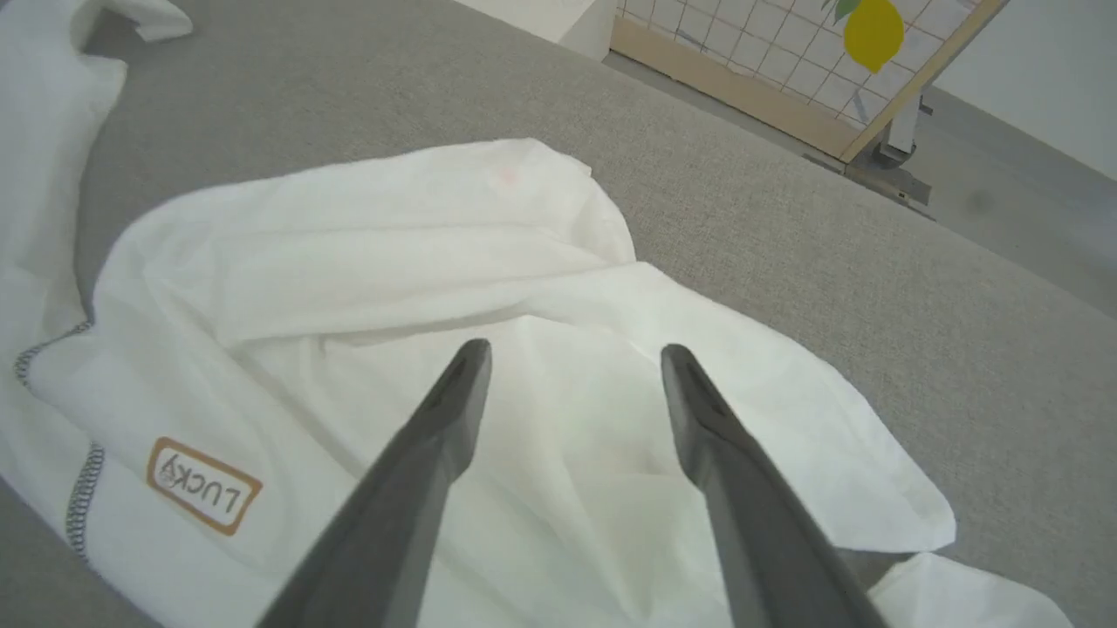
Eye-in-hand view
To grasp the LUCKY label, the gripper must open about 0.9 in.
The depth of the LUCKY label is 6.5 in.
